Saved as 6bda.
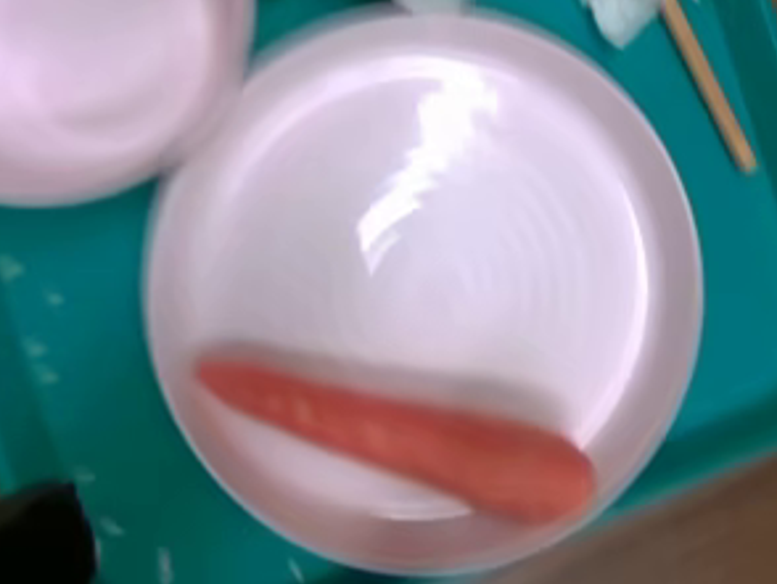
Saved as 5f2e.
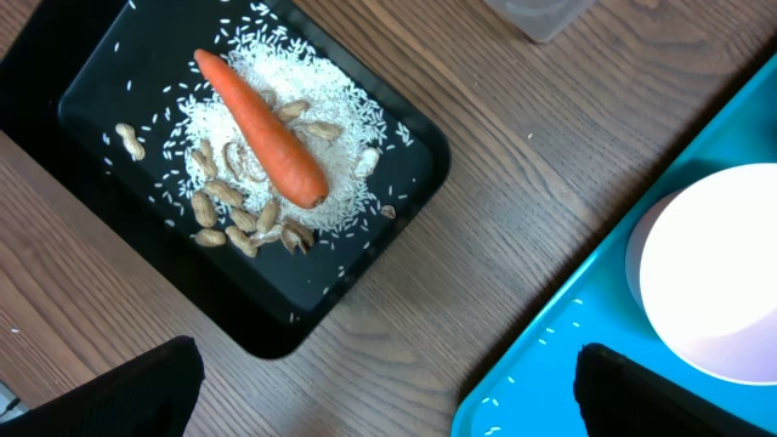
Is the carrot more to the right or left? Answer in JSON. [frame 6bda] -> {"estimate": "right"}
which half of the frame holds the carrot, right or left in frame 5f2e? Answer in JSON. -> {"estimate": "left"}
